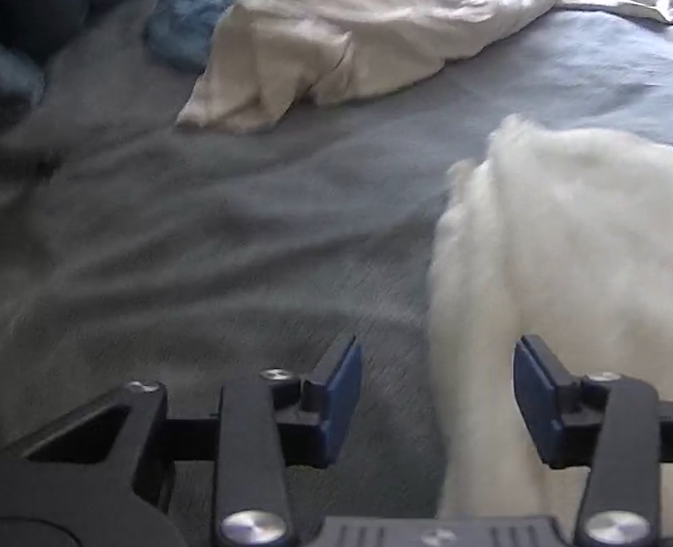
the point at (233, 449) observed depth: 0.08 m
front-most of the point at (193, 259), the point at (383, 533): The point at (383, 533)
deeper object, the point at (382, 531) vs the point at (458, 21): The point at (458, 21)
